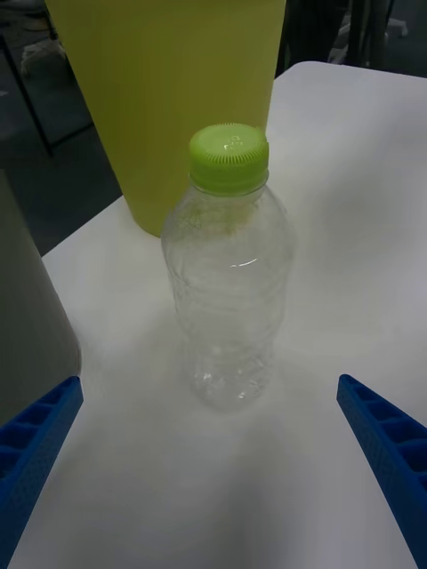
| the green bin at (168, 99) depth | 27.2 cm |
| pixel (185, 487) depth | 23.6 cm |
| pixel (213, 97) depth | 27.9 cm |
| the bottle at (229, 293) depth | 16.2 cm |
| pixel (90, 369) depth | 29.7 cm |
